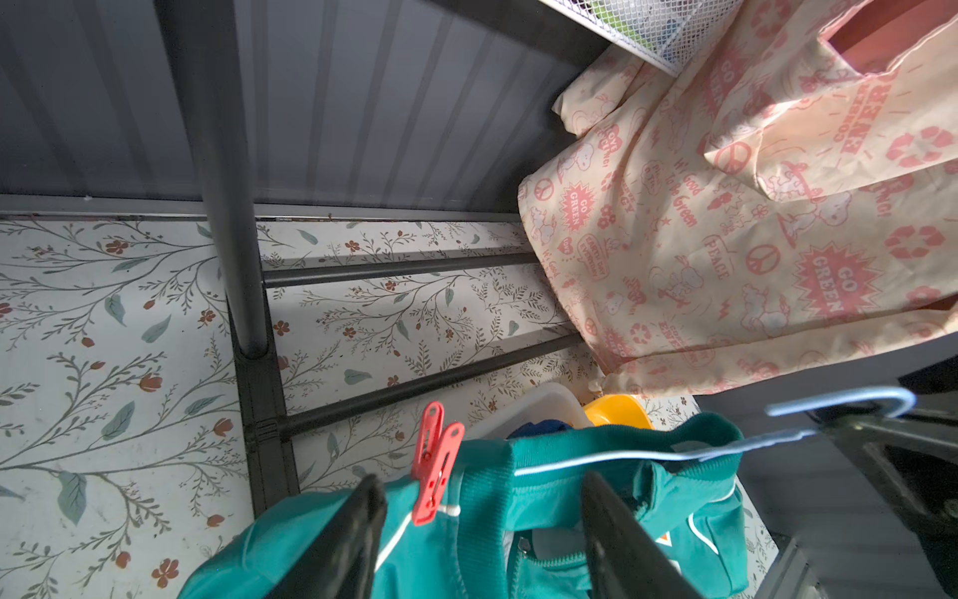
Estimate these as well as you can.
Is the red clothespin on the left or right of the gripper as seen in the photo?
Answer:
left
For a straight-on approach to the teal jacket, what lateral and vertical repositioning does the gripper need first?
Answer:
1.5 cm left / 10.1 cm down
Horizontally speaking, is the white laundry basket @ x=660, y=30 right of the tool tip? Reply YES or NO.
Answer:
YES
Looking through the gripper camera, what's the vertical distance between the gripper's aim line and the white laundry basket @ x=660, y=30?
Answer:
16.1 cm up
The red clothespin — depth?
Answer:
17.4 cm
